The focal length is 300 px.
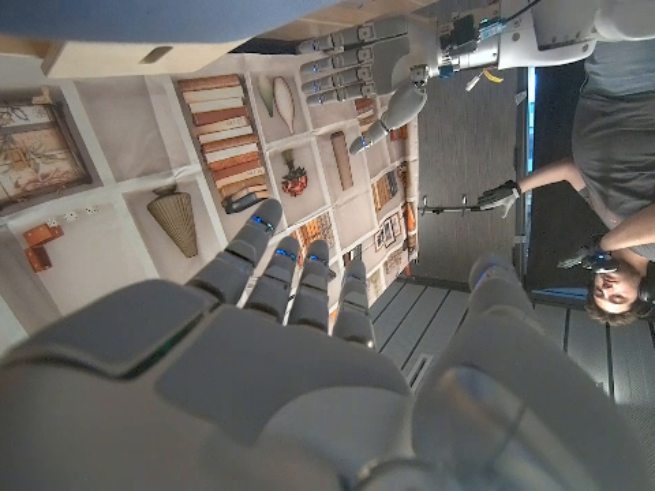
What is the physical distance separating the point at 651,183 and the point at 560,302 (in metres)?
1.445

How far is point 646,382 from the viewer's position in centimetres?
133.3

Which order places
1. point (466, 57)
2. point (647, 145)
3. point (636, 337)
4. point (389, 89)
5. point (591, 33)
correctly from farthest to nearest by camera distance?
point (636, 337) > point (647, 145) > point (389, 89) > point (466, 57) > point (591, 33)

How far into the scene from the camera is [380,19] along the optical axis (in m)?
0.390

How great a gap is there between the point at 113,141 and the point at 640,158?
4.537 ft

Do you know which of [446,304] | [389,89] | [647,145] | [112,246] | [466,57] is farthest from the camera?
[446,304]

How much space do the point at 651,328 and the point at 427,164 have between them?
1731mm

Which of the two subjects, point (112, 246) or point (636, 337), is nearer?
point (112, 246)

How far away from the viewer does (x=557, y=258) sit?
2.005 metres

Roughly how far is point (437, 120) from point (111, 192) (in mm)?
2153

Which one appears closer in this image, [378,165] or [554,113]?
[378,165]

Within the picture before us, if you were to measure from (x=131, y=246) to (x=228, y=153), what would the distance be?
256 mm

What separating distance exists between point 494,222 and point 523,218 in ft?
0.654

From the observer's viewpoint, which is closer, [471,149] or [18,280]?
[18,280]

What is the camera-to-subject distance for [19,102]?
0.467 metres

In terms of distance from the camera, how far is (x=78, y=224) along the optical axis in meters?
0.527

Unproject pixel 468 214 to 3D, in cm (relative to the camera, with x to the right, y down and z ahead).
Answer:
(113.2, -22.5, 230.4)

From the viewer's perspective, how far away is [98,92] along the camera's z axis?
0.534 m

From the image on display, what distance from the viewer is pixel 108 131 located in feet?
1.789

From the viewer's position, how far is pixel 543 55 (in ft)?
1.052

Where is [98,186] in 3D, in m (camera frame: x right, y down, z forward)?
(-0.373, -0.090, 0.545)

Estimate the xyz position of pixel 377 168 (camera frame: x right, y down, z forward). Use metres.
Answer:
(0.205, -0.283, 1.195)

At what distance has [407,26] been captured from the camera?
1.253ft
